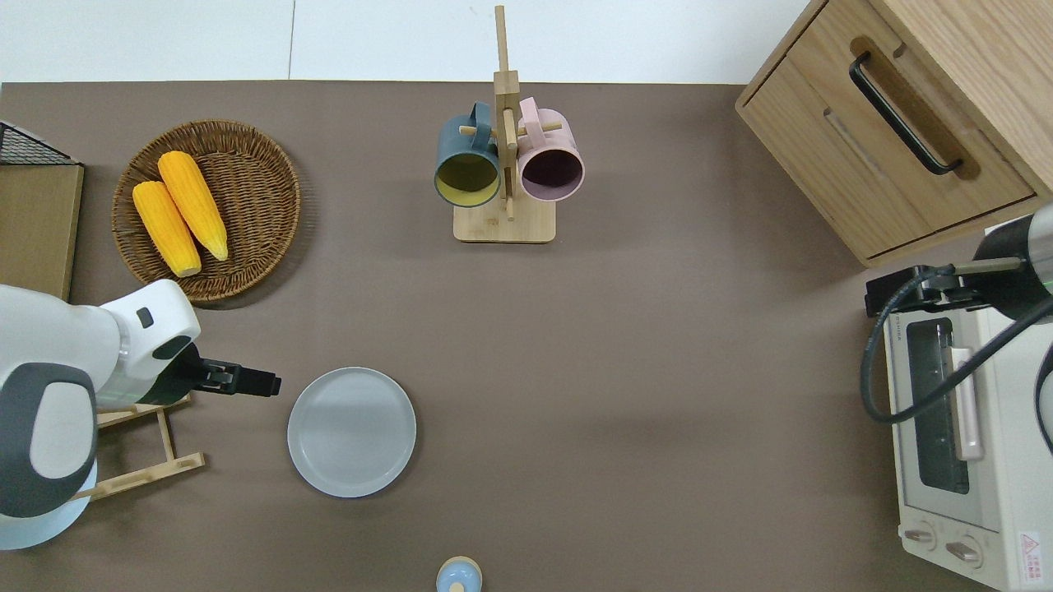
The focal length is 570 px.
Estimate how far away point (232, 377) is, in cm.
58.5
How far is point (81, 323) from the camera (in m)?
0.462
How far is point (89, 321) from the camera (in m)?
0.471
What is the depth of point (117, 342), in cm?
48.4
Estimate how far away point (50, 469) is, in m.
0.402
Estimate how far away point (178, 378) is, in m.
0.556
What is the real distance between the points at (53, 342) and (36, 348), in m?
0.013
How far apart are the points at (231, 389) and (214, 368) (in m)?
0.033
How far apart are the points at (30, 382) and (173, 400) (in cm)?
17.5
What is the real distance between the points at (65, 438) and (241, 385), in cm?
18.5
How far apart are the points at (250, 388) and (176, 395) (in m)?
0.067
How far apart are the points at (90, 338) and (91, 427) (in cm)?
7.6
